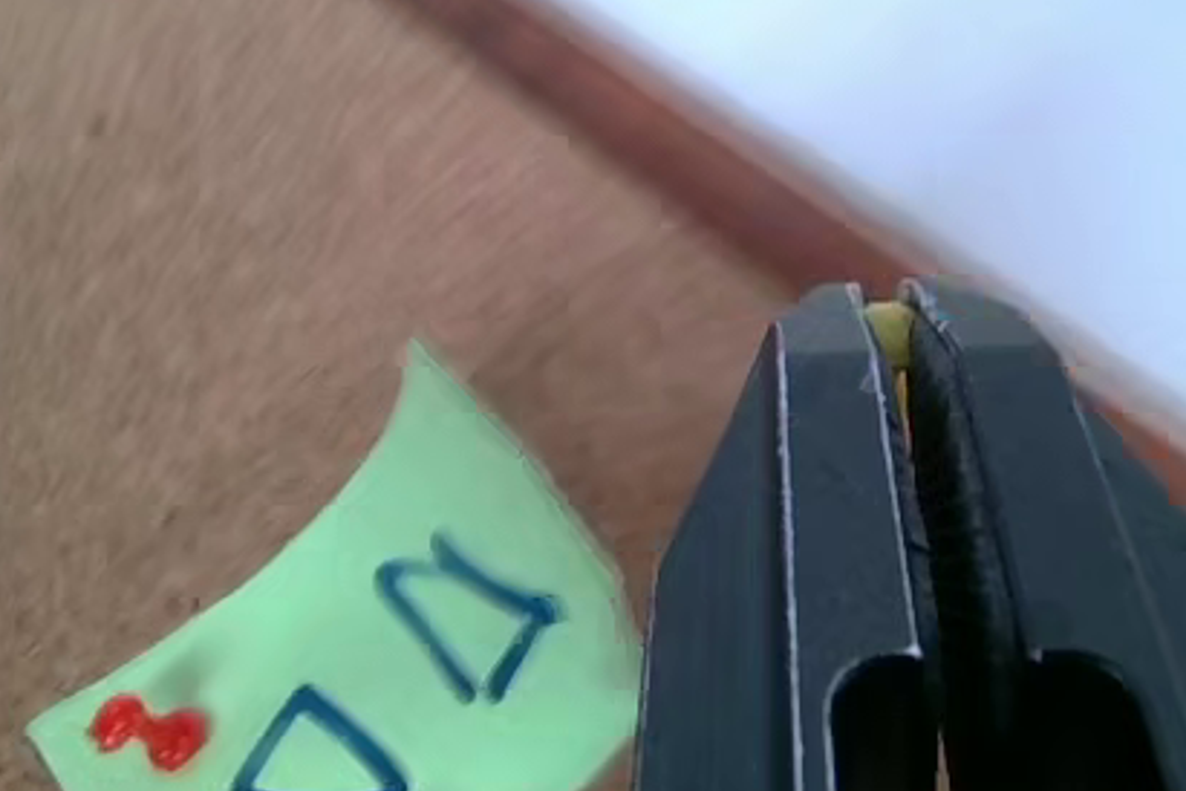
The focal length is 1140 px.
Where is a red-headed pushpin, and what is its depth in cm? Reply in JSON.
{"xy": [171, 737], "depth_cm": 14.5}
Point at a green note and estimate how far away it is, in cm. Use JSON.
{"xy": [416, 685], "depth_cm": 15.1}
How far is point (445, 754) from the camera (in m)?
0.15
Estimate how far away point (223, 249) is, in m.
0.19
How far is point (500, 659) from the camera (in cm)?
15.4
